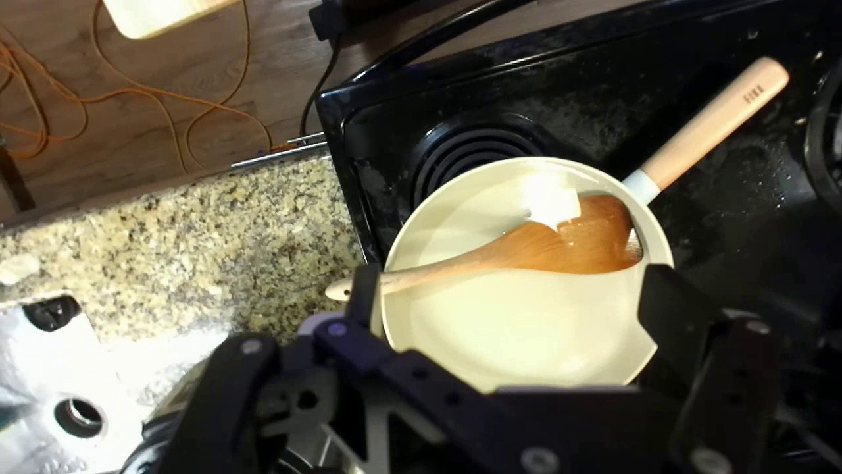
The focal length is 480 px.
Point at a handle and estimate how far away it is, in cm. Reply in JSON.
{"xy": [761, 81], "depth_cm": 40.9}
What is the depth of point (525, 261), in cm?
48.4
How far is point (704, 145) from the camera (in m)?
0.427
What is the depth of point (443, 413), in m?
0.082
